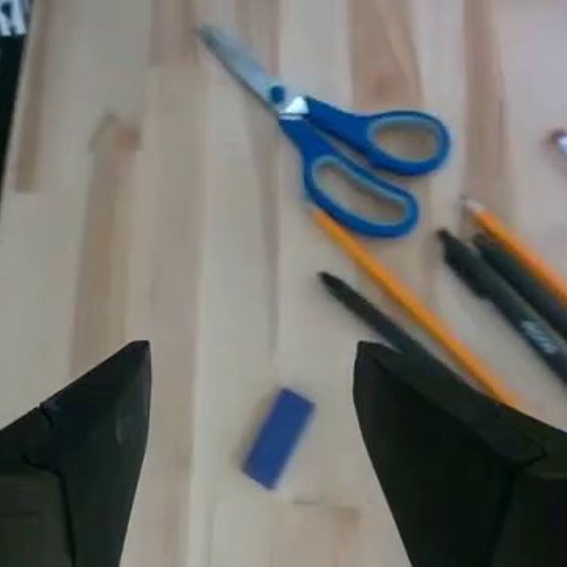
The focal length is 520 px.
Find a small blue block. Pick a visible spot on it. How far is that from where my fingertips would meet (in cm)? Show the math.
Where the fingertips would meet: pixel (262, 368), depth ≈ 10.9 cm
Small blue block: pixel (277, 437), depth ≈ 27.0 cm
Forward = object depth - fingertip depth = 27.0 - 10.9 = 16.1 cm
Right of the fingertips ≈ 2.4 cm
Down from the fingertips ≈ 6.4 cm
Distance = sqrt(forward^2 + right^2 + down^2) = sqrt(16.1^2 + 2.4^2 + 6.4^2) = 17.5 cm
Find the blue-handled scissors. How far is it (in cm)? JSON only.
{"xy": [333, 120], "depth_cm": 30.1}
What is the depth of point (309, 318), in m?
0.285
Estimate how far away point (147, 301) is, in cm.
30.5
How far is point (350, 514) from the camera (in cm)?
25.7
